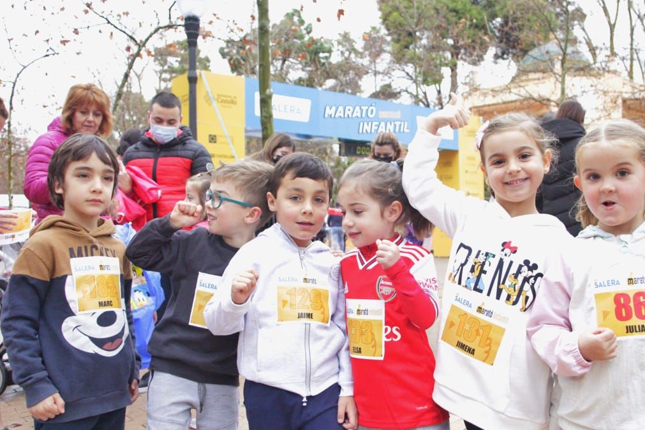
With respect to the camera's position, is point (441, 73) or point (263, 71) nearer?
point (263, 71)

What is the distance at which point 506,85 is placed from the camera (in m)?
17.9

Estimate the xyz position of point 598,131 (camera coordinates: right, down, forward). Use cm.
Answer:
(94, -28, 205)

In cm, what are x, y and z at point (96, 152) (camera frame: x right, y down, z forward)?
(-90, -24, 252)

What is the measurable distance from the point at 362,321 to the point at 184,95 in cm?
808

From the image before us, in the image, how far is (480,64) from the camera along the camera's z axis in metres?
24.4

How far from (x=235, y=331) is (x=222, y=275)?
0.31m

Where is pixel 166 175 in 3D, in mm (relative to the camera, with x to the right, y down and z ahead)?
(-1095, -277, 4422)

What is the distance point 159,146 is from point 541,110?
2203 cm

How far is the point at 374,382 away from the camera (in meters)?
2.22

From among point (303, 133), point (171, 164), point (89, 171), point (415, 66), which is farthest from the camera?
point (415, 66)

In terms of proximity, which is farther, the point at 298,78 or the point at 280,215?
the point at 298,78

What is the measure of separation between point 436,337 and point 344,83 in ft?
81.5

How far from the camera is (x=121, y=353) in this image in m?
2.45

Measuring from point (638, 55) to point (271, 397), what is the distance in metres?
20.7

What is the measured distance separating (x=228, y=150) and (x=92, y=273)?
26.3ft

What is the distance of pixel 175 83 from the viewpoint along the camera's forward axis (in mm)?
10000

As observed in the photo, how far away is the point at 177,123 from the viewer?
4.47 meters

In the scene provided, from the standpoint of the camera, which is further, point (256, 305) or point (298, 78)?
point (298, 78)

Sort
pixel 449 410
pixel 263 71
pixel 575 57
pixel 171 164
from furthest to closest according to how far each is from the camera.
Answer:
pixel 575 57, pixel 263 71, pixel 171 164, pixel 449 410

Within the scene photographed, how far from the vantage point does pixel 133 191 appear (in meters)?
4.16

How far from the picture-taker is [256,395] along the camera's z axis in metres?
2.31

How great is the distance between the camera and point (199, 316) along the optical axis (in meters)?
2.51
